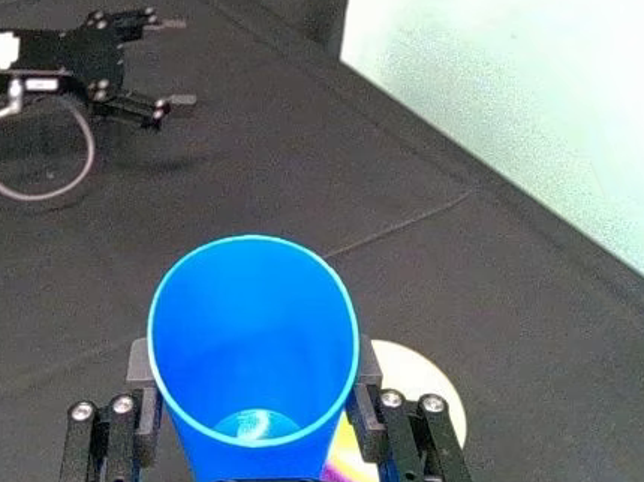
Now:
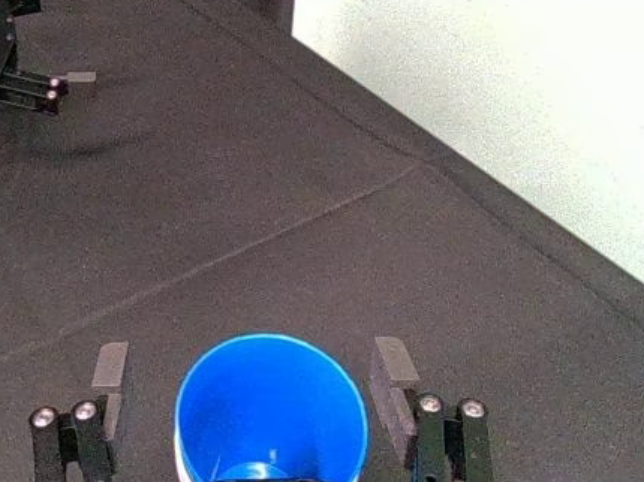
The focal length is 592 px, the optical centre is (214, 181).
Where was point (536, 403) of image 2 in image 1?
[589, 407]
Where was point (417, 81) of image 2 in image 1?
[460, 113]
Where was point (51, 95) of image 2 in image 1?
[157, 114]
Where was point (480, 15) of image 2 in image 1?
[525, 54]
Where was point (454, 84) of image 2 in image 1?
[497, 117]
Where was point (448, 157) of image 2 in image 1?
[501, 185]
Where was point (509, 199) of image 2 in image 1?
[559, 226]
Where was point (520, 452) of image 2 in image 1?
[576, 448]
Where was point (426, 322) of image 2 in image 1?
[486, 331]
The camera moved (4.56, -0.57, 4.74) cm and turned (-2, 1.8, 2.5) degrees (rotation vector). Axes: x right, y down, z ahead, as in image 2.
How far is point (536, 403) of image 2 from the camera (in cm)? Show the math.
Match in image 1: (589, 407)
Lens distortion: small
Corrected for the turn = (589, 407) rotated by (2, -1.8, -2.5) degrees = (568, 364)
Parallax in y = 364 - 403 = -39 px
Pixels from centre = 364 - 181 = 183 px
Depth = (focal length * move down - pixels from centre * move ahead) / parallax = (592 * (-0.57) - 183 * 4.74) / (-39) = (-337.44 - 867.42) / (-39) = -1204.86 / (-39) = 30.9 cm
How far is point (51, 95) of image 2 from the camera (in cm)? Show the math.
Match in image 1: (157, 114)
Lens distortion: small
Corrected for the turn = (157, 114) rotated by (2, -1.8, -2.5) degrees = (135, 96)
Parallax in x = 135 - 51 = 84 px
Pixels from centre = 135 - 214 = -79 px
Depth = (focal length * move right - pixels from centre * move ahead) / parallax = (592 * 4.56 - (-79) * 4.74) / 84 = (2699.52 - (-374.46)) / 84 = 3073.98 / 84 = 36.6 cm
